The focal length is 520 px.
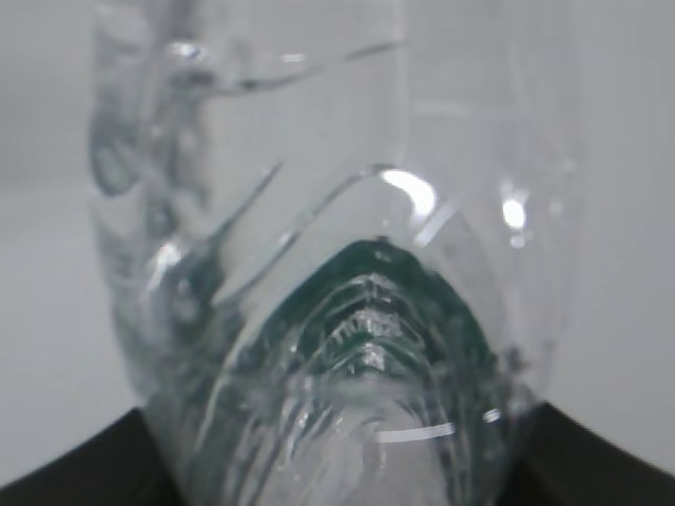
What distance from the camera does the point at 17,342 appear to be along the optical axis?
344 mm

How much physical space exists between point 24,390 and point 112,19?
0.26 meters

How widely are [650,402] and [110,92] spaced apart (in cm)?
37.9

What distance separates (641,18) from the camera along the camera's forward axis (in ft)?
1.13

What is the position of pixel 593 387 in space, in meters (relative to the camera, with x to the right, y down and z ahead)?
(0.157, 0.095, 0.324)

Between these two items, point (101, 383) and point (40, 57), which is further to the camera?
point (101, 383)

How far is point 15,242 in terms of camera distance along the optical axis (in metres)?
0.32

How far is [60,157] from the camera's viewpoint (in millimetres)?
333

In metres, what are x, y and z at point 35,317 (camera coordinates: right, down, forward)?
(-0.205, 0.056, 0.351)

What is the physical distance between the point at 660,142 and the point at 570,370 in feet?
0.51

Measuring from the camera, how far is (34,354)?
35.9 centimetres

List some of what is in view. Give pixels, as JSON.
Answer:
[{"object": "bottle", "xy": [338, 263]}]

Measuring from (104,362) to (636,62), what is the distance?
0.45 m

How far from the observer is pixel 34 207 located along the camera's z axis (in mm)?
326

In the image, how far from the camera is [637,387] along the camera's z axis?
31.7 centimetres

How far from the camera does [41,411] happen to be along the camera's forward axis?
1.243ft
